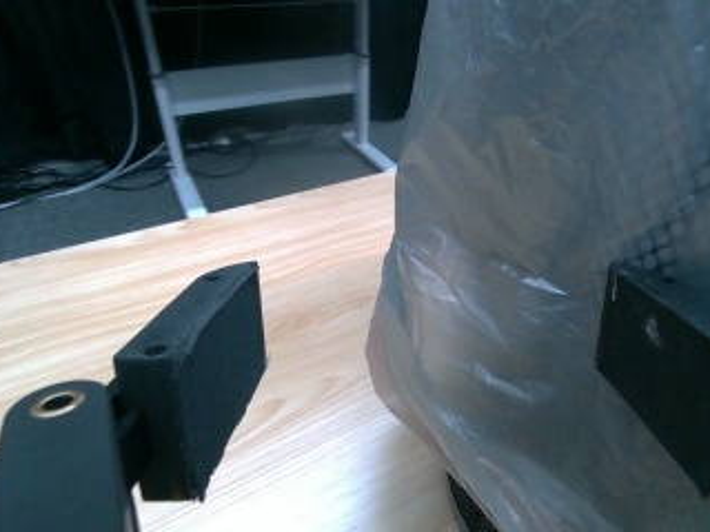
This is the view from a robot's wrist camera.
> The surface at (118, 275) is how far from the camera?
399 mm.
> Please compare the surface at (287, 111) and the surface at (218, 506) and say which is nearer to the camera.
The surface at (218, 506).
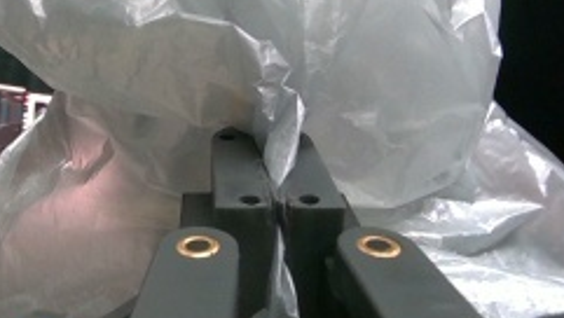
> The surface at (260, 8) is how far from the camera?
112 mm.
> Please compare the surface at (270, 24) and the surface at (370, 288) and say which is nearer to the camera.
The surface at (370, 288).
